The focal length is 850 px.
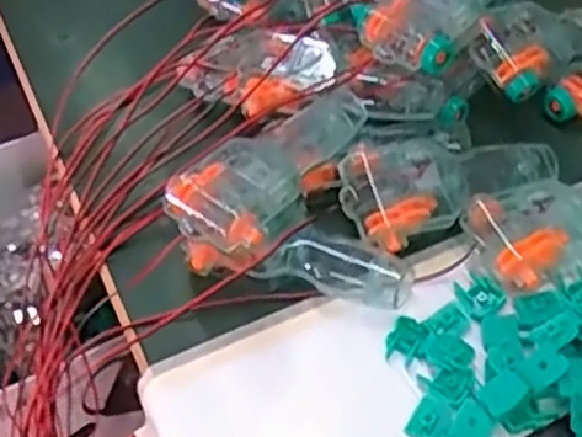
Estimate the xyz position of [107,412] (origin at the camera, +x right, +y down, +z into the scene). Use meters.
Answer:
(-0.136, 0.145, 0.635)

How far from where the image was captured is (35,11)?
0.737 m

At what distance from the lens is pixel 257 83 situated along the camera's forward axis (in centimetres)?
52.2

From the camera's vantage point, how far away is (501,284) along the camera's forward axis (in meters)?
0.432

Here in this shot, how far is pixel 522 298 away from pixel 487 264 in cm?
2.5

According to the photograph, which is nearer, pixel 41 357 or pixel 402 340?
pixel 402 340

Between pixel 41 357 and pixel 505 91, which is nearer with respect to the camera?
pixel 505 91

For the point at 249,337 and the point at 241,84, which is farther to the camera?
the point at 241,84

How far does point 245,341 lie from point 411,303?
88 millimetres

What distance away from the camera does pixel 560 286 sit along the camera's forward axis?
436mm

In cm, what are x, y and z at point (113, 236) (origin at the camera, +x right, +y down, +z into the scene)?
(-10.1, 1.1, 49.2)

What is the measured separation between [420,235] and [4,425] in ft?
1.083

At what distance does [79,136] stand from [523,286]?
0.296 m

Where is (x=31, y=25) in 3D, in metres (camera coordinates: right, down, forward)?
(-0.219, -0.163, 0.737)

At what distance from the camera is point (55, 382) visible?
0.590 m

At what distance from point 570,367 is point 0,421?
1.295 ft

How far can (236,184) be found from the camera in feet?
1.422

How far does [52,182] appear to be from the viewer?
547mm

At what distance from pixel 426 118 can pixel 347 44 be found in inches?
3.72

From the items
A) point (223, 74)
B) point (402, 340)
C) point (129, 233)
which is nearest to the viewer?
point (402, 340)

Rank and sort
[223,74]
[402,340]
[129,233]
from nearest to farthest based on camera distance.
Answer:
[402,340], [129,233], [223,74]

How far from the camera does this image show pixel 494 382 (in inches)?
15.46

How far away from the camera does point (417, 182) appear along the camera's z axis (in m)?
0.461
